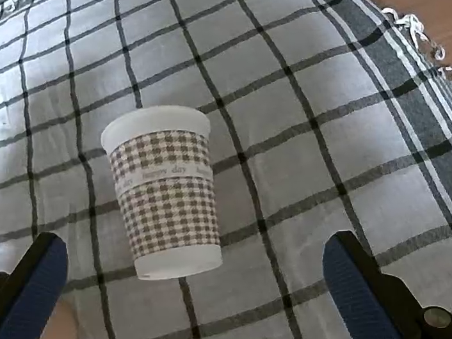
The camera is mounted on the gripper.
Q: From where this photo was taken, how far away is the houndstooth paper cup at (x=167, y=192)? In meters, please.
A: 0.216 m
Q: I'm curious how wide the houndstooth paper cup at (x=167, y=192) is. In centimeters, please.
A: 5.8 cm
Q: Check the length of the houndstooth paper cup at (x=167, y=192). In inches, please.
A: 4.0 in
